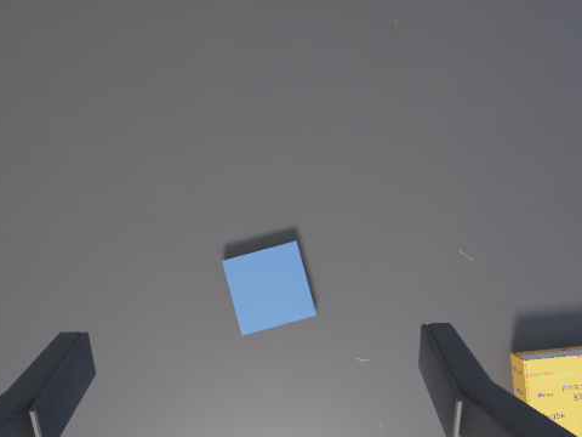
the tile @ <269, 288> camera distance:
323mm
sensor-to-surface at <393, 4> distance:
334mm
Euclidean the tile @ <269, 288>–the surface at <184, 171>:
95mm
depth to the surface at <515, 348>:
330mm
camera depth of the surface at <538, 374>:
311mm
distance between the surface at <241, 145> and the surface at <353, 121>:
76mm
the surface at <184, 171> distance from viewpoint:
331mm
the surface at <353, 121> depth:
332mm
